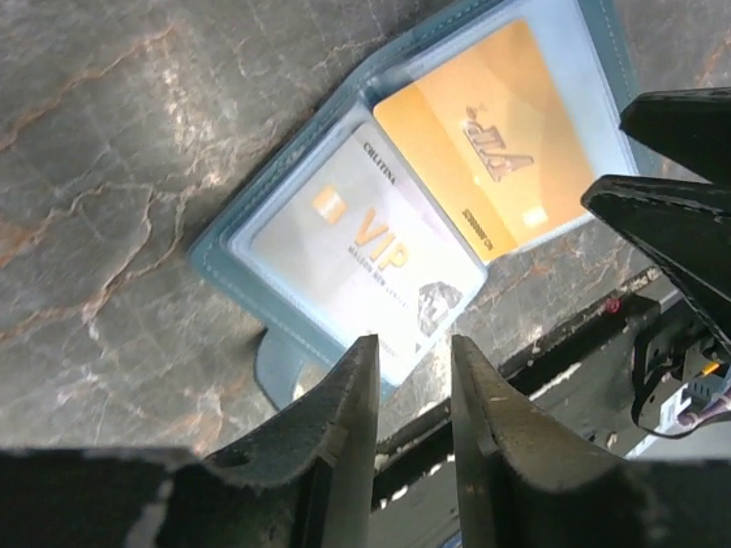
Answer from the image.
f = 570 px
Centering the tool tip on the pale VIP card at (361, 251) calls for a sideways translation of 1.8 cm to the left.
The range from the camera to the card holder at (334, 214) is 18.1 cm.
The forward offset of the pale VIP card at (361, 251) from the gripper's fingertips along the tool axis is 4.9 cm.
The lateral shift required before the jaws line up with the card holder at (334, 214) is 2.6 cm to the left.
